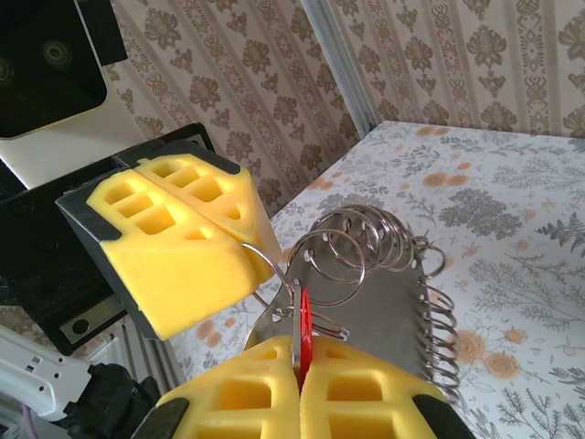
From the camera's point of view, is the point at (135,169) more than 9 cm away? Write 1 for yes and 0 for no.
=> 1
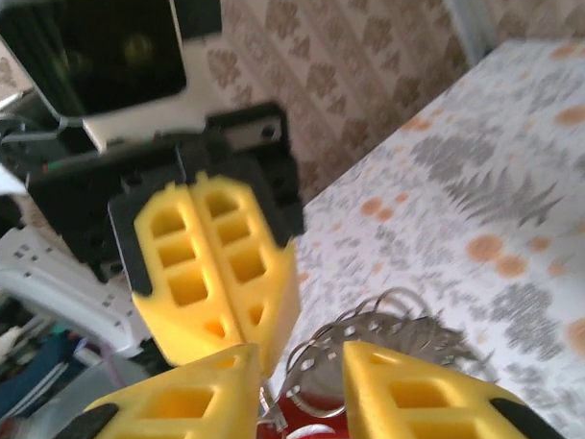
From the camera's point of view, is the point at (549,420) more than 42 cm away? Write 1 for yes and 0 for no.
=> 0
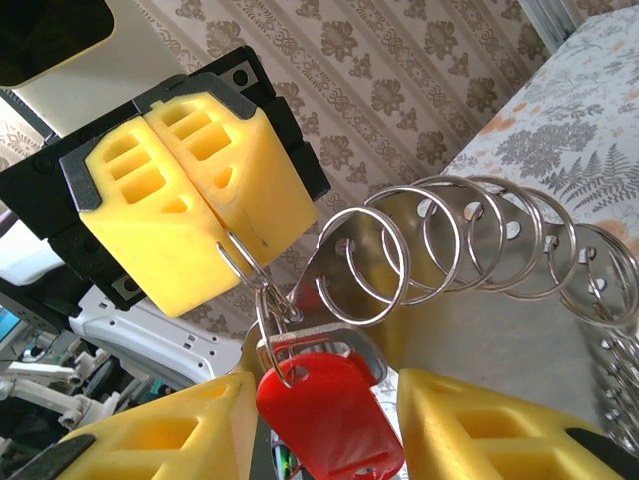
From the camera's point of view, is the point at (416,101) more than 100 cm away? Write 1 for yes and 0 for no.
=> 0
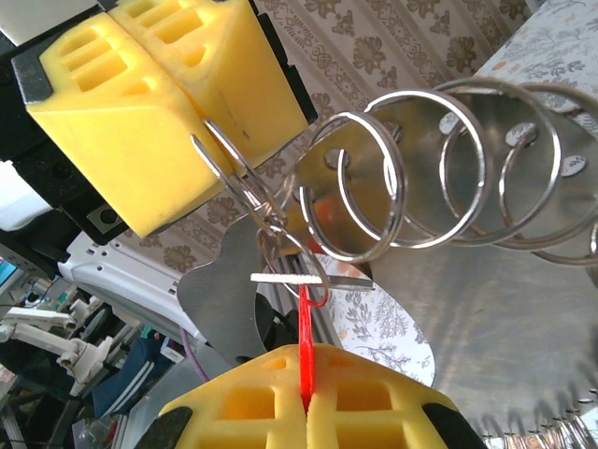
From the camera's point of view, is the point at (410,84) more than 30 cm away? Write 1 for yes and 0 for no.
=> 1
